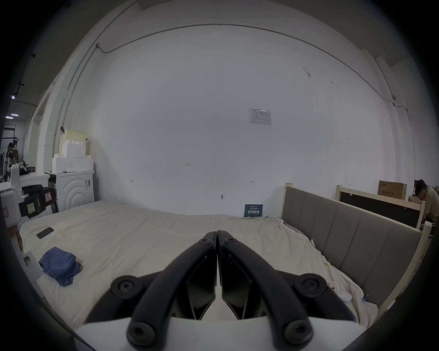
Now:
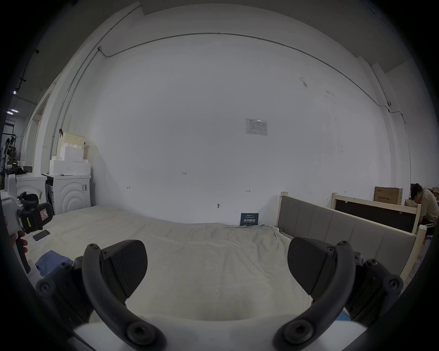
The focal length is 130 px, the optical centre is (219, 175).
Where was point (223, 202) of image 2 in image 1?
[227, 194]
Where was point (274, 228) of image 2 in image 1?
[278, 220]
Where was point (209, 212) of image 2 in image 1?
[213, 204]
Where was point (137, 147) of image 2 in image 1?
[139, 140]
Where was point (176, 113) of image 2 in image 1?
[178, 104]
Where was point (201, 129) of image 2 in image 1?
[203, 120]
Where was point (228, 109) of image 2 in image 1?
[231, 99]
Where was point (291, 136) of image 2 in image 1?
[296, 126]
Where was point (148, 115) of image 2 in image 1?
[149, 108]
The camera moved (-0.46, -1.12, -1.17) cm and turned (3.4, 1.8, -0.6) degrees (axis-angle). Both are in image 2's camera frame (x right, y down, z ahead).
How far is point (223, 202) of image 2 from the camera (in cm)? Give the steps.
Match in image 1: (227, 194)
Lens distortion: small
Without the rotation = (227, 194) rotated by (-3.4, -1.8, 0.6) degrees = (223, 202)
Parallax in x = 223 − 223 = 0 px, too small to triangulate
Depth by eye ≈ 120.3 cm
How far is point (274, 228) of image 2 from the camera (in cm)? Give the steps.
Match in image 1: (278, 220)
Lens distortion: too large to triangulate
Depth by eye ≈ 100.2 cm
